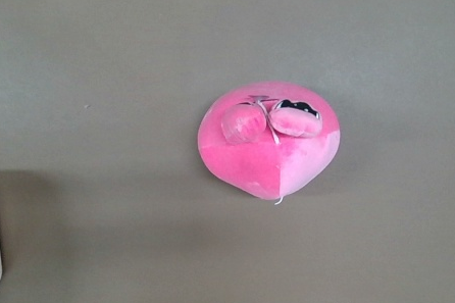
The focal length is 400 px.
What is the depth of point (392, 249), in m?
0.614
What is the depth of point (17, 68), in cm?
59.6
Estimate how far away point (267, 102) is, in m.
0.445
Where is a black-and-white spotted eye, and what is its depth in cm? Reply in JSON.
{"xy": [286, 103], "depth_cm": 43.2}
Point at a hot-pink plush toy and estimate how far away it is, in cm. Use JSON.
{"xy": [267, 134], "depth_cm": 44.1}
